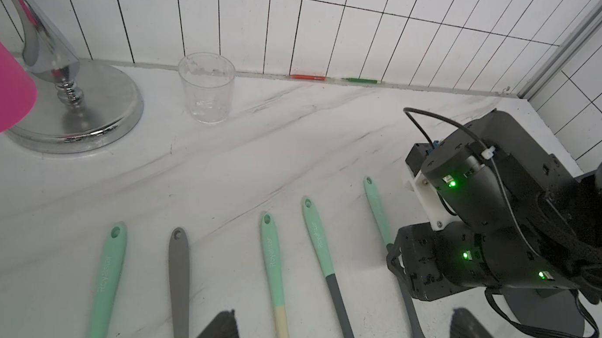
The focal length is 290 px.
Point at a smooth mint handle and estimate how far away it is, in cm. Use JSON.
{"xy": [309, 209], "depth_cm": 40.4}
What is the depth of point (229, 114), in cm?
46.3
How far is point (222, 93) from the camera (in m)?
0.412
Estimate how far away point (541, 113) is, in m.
0.805
